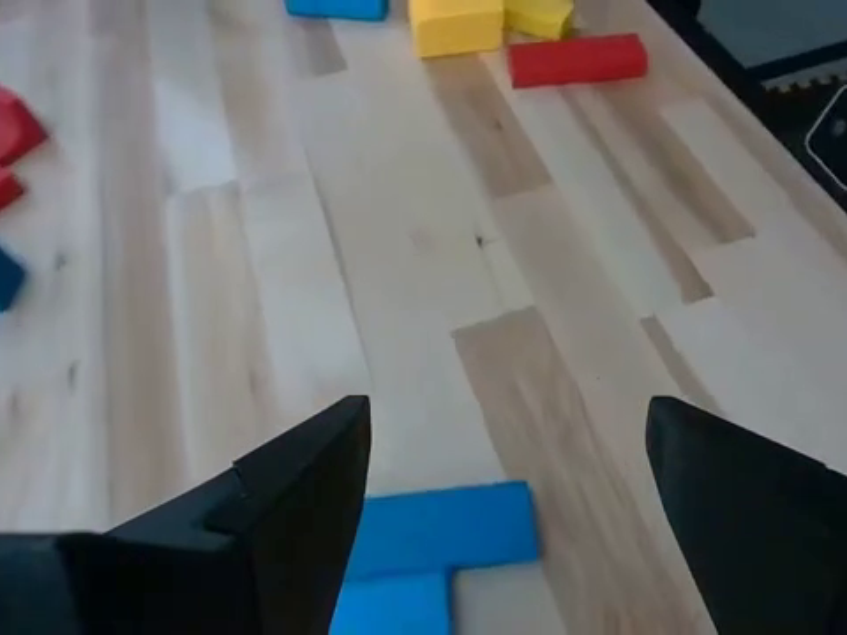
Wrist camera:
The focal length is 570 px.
the yellow block at (461, 29) L/R of the fingertips	left
the red block at (606, 59) left-right relation to gripper	right
Hand cam up/down from the gripper's centerline for the red block at (606, 59)	up
lens-to-red block at (606, 59) distance	37.1 cm
fingers to the yellow block at (461, 29) forward along the gripper's axis	33.4 cm
